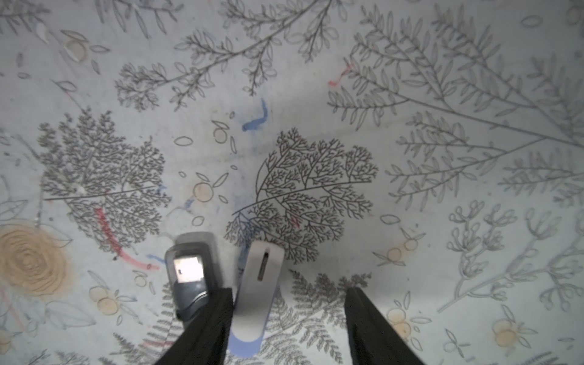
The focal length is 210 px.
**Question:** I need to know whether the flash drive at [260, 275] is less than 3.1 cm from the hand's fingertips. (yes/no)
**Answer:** yes

